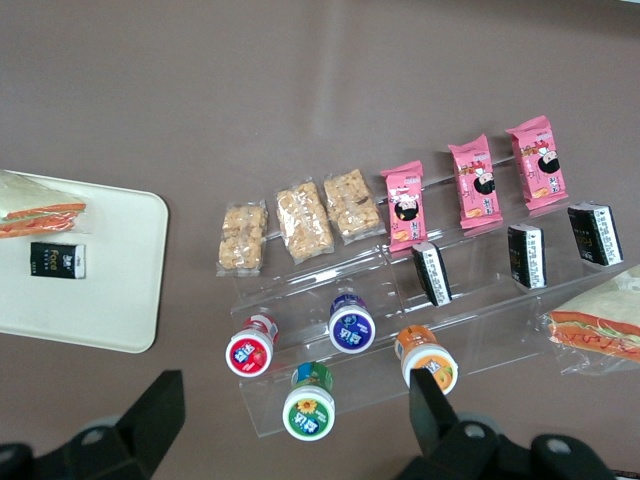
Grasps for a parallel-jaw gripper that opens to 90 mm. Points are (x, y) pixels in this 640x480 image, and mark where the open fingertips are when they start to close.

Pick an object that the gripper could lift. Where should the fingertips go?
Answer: [[216, 236], [271, 240]]

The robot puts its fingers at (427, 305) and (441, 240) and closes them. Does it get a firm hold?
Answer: Yes

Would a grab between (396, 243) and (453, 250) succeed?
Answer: Yes

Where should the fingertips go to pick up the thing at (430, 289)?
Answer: [[410, 277], [448, 265]]

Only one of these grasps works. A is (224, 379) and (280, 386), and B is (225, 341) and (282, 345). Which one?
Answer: B

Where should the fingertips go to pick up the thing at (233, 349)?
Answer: [[227, 332], [279, 359]]

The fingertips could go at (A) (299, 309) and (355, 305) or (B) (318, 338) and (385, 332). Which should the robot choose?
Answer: B

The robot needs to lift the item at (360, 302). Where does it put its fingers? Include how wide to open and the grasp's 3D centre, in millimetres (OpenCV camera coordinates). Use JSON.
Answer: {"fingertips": [[321, 327], [379, 318]], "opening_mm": 74, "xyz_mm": [33, 104, 485]}

